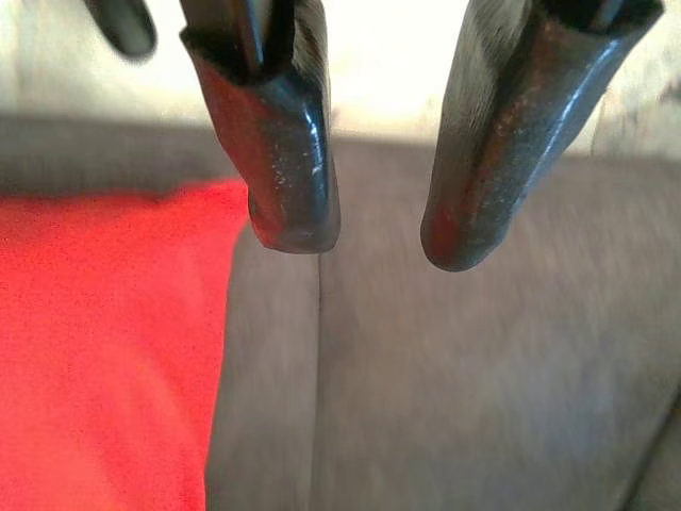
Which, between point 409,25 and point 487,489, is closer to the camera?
point 487,489

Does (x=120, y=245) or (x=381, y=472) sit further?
(x=381, y=472)

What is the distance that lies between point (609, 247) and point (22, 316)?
468 millimetres

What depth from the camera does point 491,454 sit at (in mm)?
430

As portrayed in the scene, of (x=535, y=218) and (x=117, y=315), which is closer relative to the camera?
(x=117, y=315)

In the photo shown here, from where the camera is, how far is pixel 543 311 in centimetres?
39.4

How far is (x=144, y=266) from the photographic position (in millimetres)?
222

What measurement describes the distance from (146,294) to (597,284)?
15.86 inches

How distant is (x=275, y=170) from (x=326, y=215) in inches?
0.72

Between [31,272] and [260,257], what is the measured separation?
0.497 ft

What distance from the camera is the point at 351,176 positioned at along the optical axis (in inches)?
14.19

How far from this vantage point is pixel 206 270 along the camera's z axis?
0.253 m

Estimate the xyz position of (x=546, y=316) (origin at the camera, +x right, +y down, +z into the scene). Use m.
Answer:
(0.194, 0.053, 0.396)

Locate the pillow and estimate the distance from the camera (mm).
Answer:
(108,350), 206 mm

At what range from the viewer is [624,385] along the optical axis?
0.464 metres

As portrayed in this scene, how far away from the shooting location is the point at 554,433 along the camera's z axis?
0.450 m

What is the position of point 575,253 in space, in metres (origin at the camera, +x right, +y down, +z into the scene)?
(0.223, -0.007, 0.398)

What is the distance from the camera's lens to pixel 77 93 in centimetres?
59.9
